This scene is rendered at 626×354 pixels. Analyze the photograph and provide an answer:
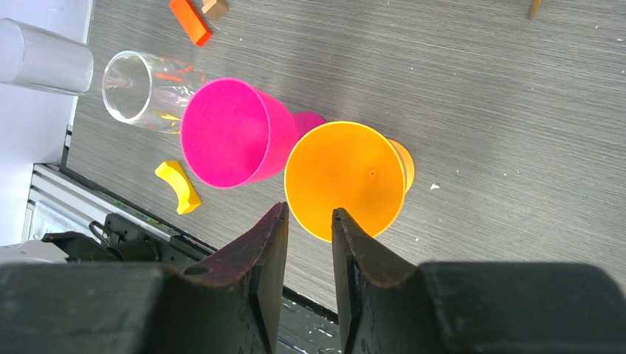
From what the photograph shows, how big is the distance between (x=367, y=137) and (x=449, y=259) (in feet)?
0.674

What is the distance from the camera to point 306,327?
1.358ft

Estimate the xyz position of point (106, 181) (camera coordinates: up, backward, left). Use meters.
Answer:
(-0.006, -0.532, 0.350)

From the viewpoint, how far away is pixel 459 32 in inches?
13.00

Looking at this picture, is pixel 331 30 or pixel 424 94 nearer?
pixel 424 94

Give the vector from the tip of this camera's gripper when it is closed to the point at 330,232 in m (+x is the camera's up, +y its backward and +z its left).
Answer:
(-0.022, -0.077, -0.014)

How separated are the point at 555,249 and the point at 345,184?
22.2 cm

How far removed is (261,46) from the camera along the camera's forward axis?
1.353ft

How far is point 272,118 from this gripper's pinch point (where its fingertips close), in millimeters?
107

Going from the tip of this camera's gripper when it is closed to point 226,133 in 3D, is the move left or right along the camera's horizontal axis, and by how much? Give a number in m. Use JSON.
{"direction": "left", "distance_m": 0.077}

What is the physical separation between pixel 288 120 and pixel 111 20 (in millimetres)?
438

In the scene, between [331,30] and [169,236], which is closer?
[331,30]

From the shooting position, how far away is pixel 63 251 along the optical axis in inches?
14.56

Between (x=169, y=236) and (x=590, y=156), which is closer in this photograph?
(x=590, y=156)

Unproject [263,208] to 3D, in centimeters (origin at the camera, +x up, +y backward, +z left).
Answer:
(-4.0, -42.6, 6.8)

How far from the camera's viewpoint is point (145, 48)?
48.2 centimetres

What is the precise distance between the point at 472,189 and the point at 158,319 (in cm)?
35.2

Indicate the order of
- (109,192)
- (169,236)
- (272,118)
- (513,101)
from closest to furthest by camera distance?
(272,118), (513,101), (169,236), (109,192)

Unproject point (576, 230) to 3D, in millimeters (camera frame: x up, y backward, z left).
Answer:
(-51, -306, -254)

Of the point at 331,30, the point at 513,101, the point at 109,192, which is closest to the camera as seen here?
the point at 513,101

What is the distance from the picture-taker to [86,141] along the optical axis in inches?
21.40

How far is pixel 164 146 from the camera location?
18.91 inches

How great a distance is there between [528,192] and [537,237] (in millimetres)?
46

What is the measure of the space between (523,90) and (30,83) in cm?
45.2

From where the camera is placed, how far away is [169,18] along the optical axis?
463 millimetres

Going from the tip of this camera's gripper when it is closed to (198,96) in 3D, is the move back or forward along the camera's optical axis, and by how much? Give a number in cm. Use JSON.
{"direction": "forward", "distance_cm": 10.4}

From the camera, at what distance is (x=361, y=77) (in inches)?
14.53
